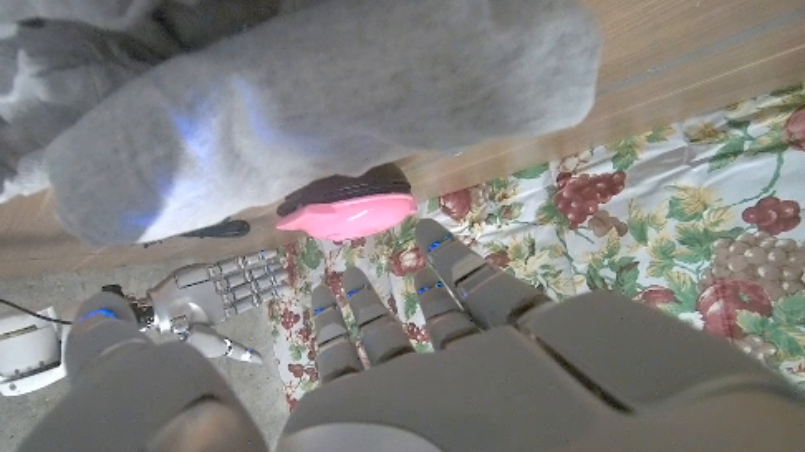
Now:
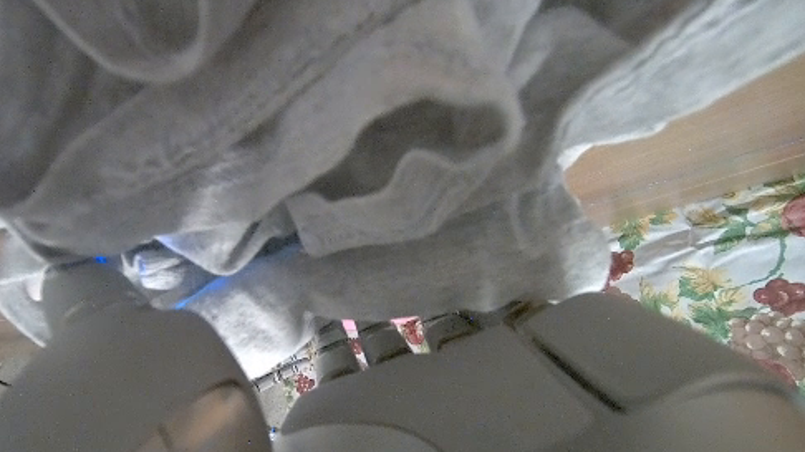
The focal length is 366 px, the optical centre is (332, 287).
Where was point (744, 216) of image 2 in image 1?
[745, 129]
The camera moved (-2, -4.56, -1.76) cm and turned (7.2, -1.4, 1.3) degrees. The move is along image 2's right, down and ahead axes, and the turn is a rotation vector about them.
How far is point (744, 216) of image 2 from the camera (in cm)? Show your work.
Same point in image 1: (745, 129)
Lens distortion: small, but non-square pixels can throw off triangulation
Depth by eye ≈ 45.1 cm
